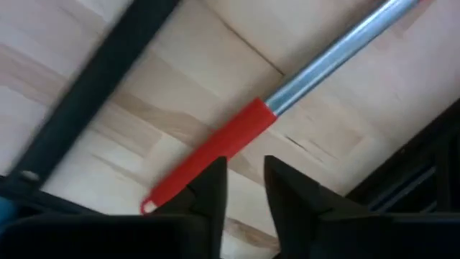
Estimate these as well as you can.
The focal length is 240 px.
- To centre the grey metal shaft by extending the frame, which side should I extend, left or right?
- Right.
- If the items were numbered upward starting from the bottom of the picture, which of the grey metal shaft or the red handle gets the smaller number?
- The red handle.
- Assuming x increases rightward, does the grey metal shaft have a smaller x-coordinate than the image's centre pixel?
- No.
